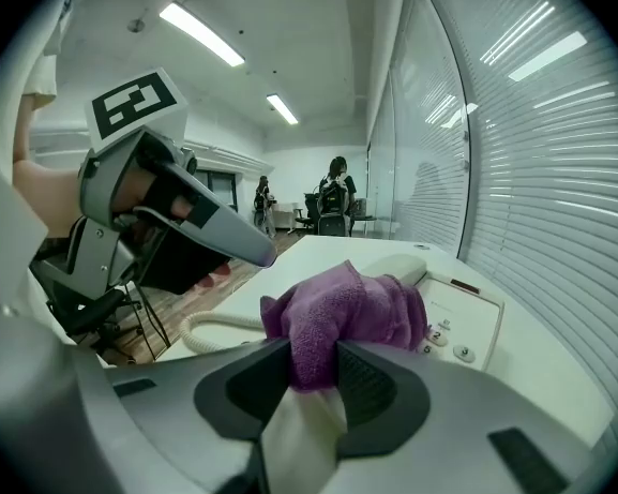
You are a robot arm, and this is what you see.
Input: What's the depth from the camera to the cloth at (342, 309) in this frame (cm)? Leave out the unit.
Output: 10.3
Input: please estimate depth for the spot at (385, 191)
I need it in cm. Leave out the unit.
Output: 187.4
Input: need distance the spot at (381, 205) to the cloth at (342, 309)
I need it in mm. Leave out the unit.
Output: 2245
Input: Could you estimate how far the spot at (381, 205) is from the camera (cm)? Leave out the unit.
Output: 204.1
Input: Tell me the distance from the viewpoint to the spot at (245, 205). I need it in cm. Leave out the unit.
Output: 431.6
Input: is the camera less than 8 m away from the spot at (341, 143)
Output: yep
